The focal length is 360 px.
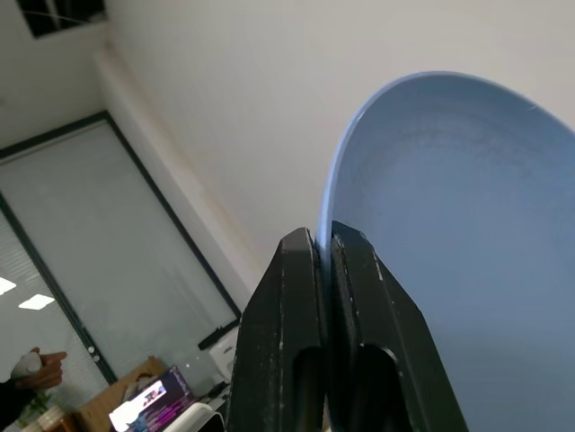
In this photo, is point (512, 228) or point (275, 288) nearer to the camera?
point (275, 288)

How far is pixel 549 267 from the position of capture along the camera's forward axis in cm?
15.5

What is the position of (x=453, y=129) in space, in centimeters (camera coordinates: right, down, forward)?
(7.3, -3.8, 15.2)

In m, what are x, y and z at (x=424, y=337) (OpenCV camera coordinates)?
(0.025, 0.022, 0.063)

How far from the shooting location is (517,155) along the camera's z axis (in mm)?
166

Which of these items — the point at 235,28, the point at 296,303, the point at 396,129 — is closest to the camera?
the point at 296,303

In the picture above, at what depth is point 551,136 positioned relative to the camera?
163 mm

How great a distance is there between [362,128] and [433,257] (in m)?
0.056

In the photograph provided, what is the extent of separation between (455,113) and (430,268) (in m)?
0.067

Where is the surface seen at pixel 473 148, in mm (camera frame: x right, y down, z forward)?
(86, -31, 159)

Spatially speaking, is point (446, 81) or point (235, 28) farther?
point (235, 28)

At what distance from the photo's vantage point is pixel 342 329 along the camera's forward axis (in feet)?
0.219

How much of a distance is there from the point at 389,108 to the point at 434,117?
29 millimetres

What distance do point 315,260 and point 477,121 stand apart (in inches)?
4.80

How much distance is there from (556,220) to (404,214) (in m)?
0.088

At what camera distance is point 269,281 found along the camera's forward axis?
74 mm

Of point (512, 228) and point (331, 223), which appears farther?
point (512, 228)

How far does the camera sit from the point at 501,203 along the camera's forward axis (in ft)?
0.529

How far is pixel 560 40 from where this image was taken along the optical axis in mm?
430

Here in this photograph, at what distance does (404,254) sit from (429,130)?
0.179ft

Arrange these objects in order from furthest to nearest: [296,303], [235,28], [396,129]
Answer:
1. [235,28]
2. [396,129]
3. [296,303]

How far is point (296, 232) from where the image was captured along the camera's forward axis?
0.085 metres

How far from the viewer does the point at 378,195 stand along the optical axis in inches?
5.06
